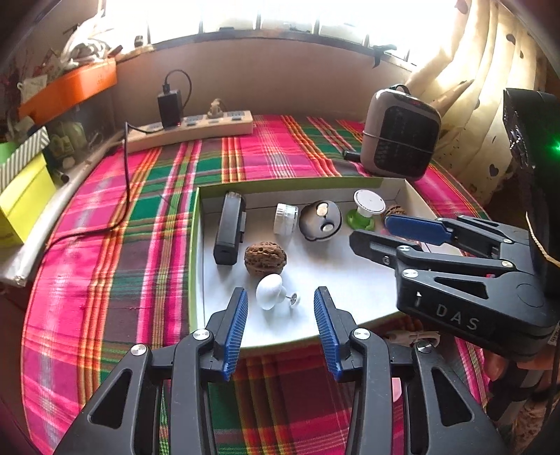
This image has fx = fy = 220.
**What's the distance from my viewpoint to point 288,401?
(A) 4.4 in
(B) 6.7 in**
(A)

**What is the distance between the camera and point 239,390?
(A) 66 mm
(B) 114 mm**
(B)

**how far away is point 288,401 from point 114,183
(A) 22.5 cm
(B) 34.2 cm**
(B)

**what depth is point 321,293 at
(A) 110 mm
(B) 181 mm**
(A)

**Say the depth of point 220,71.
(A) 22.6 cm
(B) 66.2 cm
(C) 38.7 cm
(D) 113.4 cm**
(C)

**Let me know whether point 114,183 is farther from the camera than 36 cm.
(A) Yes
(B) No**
(B)

